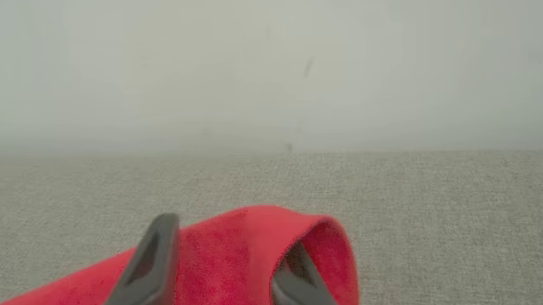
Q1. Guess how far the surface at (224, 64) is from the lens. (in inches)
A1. It's 16.5 inches away.

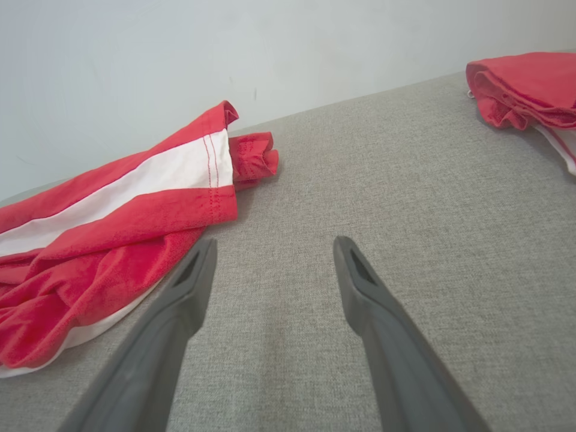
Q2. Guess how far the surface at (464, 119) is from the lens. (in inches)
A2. It's 10.1 inches away.

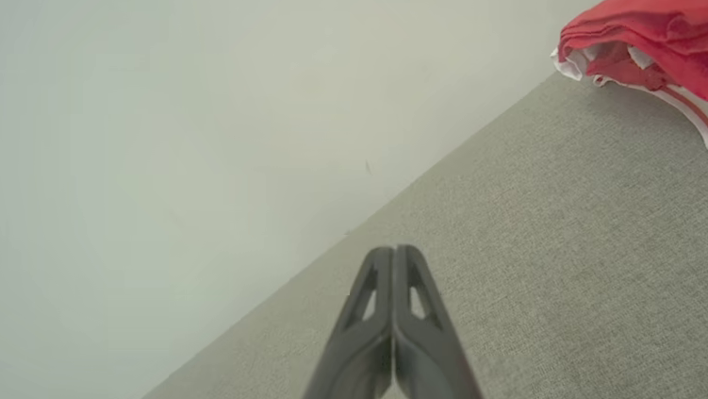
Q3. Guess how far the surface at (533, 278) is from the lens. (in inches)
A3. It's 10.5 inches away.

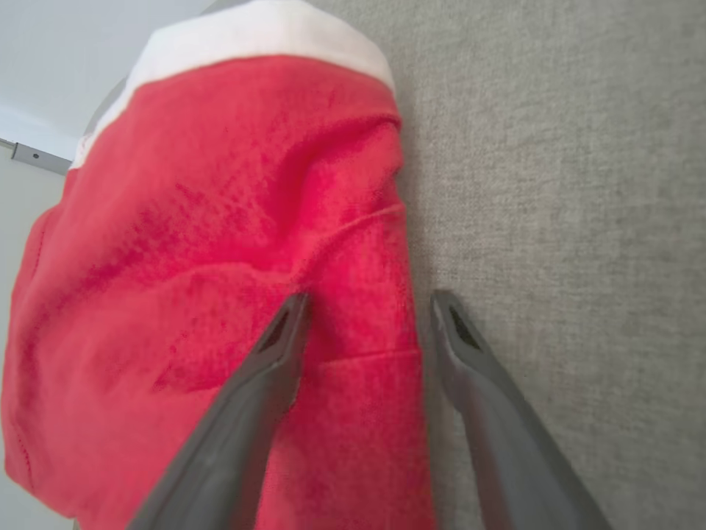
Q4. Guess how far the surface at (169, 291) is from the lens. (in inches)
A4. It's 4.5 inches away.

